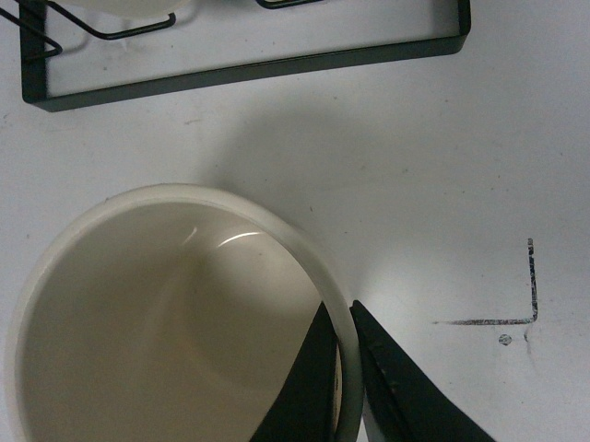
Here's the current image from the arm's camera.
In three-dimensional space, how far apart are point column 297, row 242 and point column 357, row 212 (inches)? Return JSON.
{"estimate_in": 3.6}
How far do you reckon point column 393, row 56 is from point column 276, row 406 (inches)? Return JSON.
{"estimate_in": 6.4}
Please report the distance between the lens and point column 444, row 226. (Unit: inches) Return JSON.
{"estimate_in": 6.5}
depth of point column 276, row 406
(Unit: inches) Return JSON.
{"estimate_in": 2.5}
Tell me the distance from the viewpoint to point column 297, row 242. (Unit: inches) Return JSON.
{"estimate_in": 3.4}
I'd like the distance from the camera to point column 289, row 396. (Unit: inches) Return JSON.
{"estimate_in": 2.6}
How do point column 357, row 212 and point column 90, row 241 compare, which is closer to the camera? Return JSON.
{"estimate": "point column 90, row 241"}
